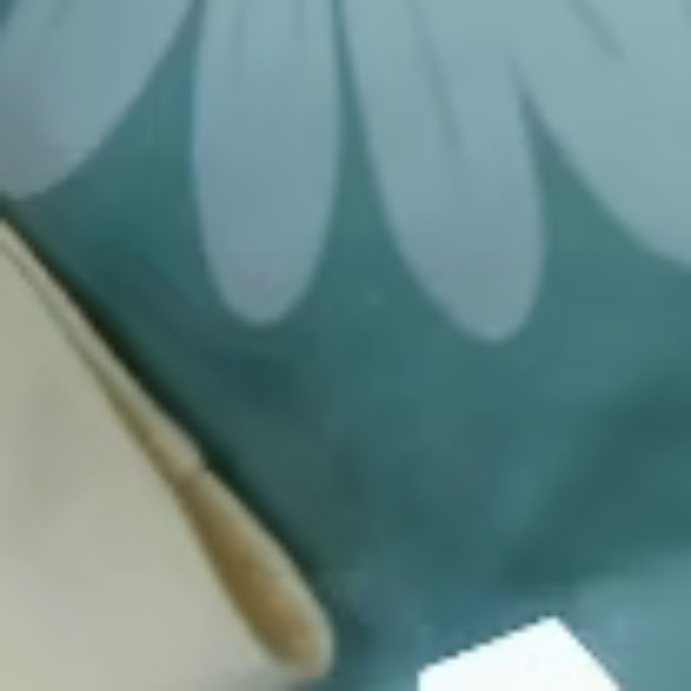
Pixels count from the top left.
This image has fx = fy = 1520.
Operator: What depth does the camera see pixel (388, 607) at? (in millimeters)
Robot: About 200mm from the camera.
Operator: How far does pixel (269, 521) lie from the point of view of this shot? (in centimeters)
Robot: I'd say 19.8cm.
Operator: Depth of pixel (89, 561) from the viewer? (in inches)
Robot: 8.1in.
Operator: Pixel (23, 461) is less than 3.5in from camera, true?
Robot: no
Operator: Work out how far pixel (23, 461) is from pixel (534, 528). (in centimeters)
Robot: About 6.7cm, straight-line.
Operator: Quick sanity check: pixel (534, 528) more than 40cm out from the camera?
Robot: no
